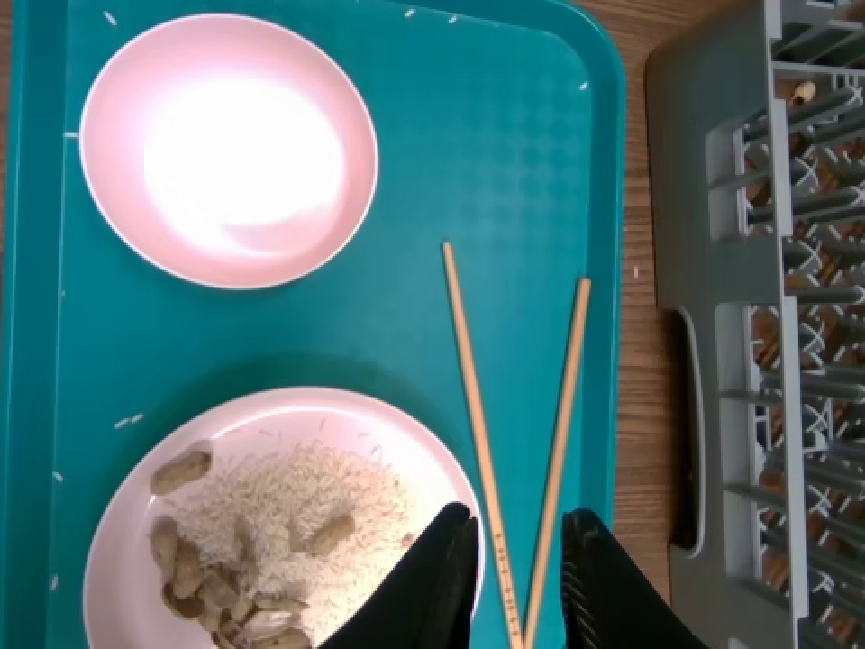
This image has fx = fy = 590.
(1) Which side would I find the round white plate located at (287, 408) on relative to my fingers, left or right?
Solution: left
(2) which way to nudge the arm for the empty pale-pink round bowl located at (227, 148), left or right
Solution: left
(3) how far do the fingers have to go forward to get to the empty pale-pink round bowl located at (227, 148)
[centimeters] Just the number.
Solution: 22
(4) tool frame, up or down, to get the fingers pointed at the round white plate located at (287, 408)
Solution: down
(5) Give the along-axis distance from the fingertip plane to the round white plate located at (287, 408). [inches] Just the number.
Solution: 7
